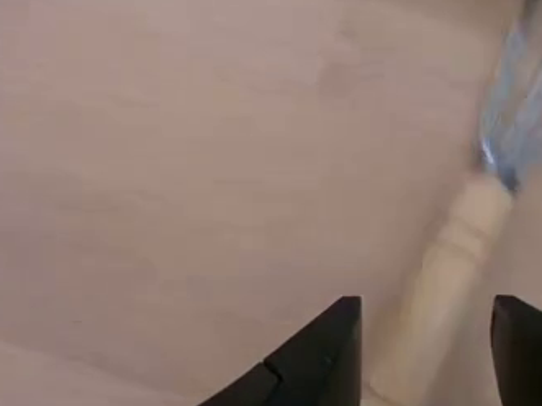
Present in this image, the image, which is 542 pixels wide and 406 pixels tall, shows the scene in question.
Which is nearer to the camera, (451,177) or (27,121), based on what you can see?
(451,177)

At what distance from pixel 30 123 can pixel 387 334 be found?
0.122m

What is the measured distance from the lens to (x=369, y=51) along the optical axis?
169 millimetres

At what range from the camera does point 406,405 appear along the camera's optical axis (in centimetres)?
13.0

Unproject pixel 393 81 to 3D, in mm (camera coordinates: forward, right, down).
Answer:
(165, 39, -39)

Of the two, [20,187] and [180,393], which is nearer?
[180,393]

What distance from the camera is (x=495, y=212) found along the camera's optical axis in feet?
0.479

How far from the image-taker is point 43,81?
0.584 feet

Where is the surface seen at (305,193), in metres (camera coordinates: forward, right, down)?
(0.158, 0.011, -0.003)

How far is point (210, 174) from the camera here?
0.164 m

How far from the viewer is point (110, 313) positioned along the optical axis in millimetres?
155

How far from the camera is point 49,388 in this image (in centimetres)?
15.2

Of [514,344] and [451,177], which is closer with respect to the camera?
[514,344]

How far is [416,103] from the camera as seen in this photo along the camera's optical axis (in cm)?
16.2

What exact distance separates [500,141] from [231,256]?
8.8 centimetres

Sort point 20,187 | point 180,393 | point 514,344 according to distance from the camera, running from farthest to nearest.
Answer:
point 20,187
point 180,393
point 514,344

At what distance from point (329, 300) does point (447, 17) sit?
3.94 inches

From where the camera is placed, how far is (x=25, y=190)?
0.553 ft

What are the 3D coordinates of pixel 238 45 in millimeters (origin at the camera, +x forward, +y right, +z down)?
(175, -9, -50)

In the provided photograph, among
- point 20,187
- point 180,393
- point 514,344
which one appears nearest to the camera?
point 514,344

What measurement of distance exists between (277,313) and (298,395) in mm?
85

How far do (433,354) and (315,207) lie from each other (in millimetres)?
54

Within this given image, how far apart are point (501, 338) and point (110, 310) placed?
107 millimetres
